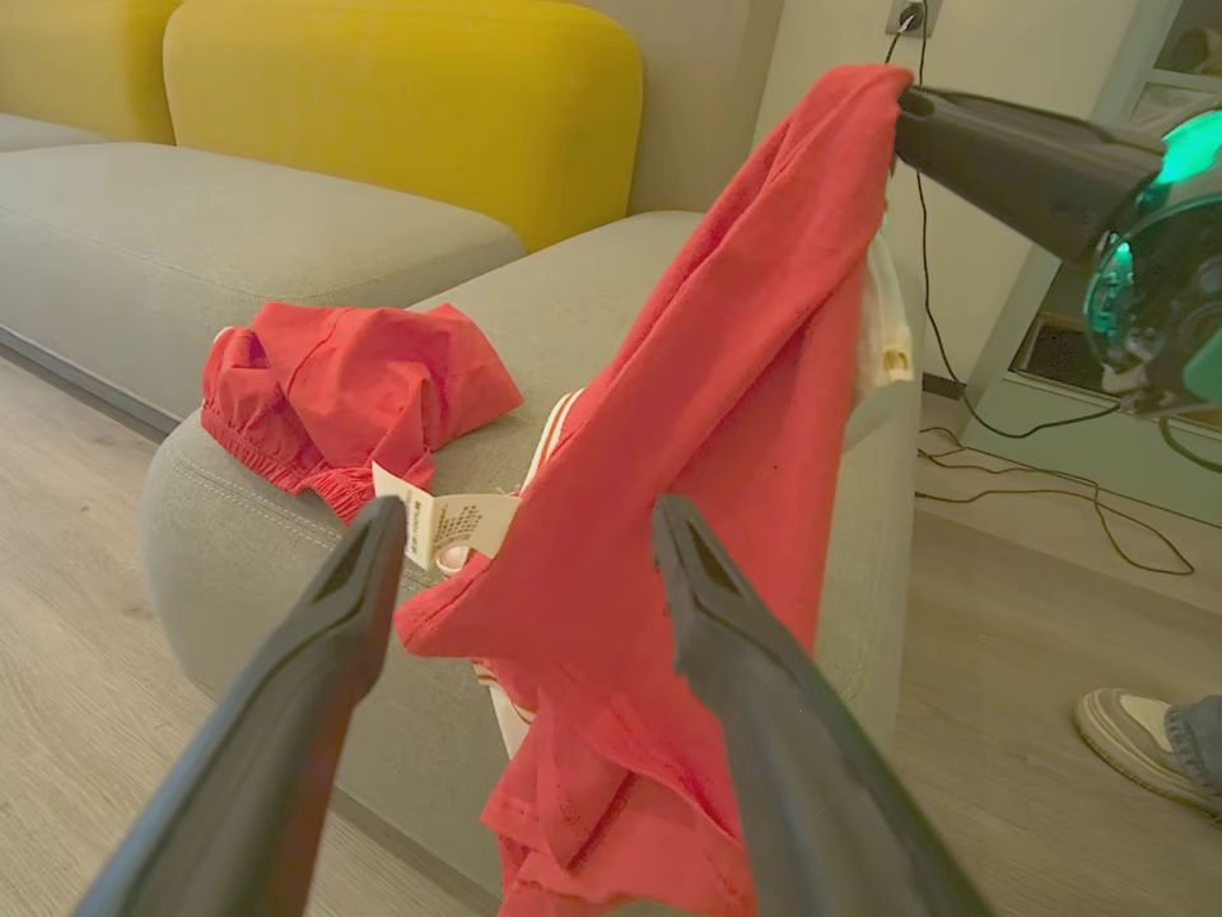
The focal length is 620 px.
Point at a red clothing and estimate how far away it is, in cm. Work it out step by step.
Location: (343, 386)
Opposite edges: (273, 303), (431, 476)
Size in the image = √((431 − 273)² + (476 − 303)²) = 234 px
True size ≈ 15.0 cm
Depth = focal length × true size ÷ size in the image = 620 × 15.0 ÷ 234 = 39.7 cm
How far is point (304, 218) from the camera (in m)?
0.92
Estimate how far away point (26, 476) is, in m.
0.93
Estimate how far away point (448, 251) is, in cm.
93.4
